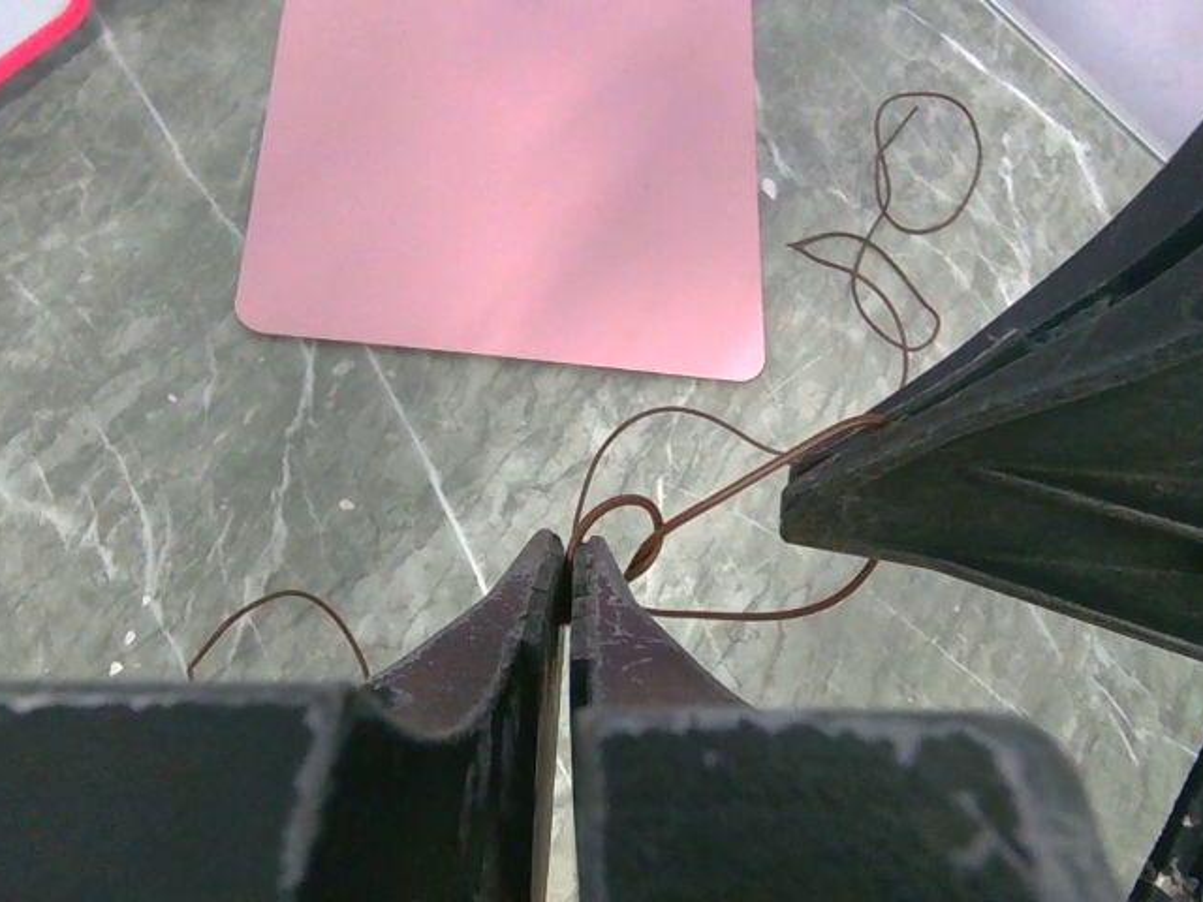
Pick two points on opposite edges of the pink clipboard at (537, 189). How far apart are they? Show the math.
Physical size: about 22.0 cm
Edges: (256, 189), (756, 189)
Apparent size = 756 - 256 = 500 px
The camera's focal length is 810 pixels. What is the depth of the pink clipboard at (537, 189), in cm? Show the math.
Distance from the camera = focal length * physical size / apparent size = 810 * 22.0 / 500 = 35.6 cm
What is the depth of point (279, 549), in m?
0.296
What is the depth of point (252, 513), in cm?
29.7
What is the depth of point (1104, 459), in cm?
12.6
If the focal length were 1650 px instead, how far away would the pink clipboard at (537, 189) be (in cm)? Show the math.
Distance from the camera = focal length * physical size / apparent size = 1650 * 22.0 / 500 = 72.6 cm
